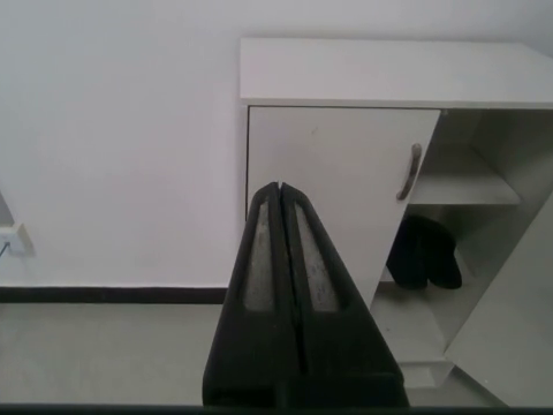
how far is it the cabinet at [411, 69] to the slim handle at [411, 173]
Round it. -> approx. 0.16 meters
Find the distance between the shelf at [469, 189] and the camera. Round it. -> approx. 0.74 meters
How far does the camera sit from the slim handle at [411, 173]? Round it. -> approx. 0.56 meters
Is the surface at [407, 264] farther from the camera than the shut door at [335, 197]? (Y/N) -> Y
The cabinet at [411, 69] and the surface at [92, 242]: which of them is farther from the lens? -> the surface at [92, 242]
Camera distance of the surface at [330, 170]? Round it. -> approx. 0.55 meters
